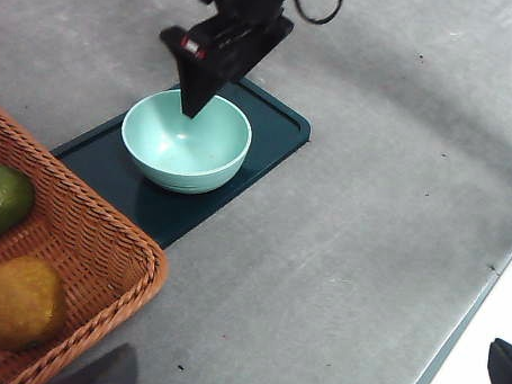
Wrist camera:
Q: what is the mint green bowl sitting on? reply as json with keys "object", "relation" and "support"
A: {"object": "mint green bowl", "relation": "on", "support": "dark teal tray"}
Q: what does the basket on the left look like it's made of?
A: woven wicker or rattan-style strands
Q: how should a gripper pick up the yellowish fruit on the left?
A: close around it gently and lift it slowly so it doesn't bruise or slip.
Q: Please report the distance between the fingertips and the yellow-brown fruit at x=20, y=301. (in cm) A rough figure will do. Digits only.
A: 32
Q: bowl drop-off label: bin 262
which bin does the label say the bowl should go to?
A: bin 262
